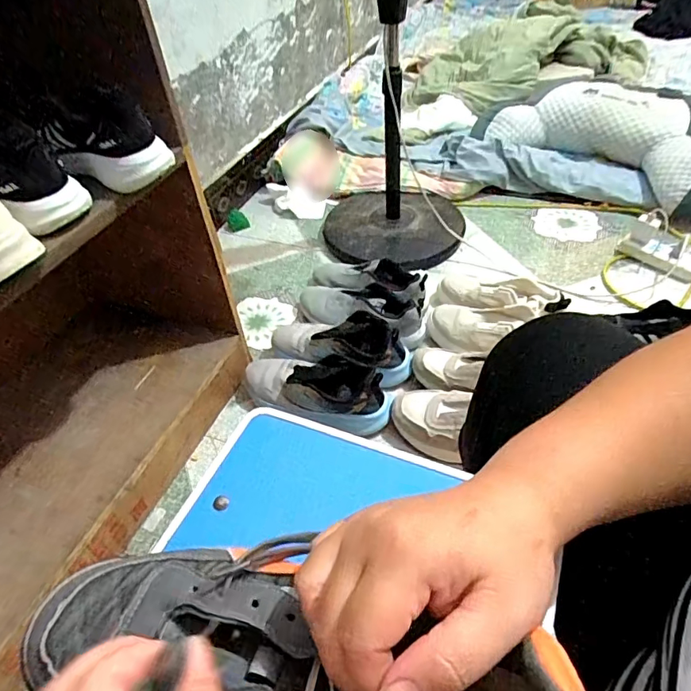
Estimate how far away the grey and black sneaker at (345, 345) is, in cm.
97.9
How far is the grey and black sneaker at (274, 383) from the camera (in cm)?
91.3
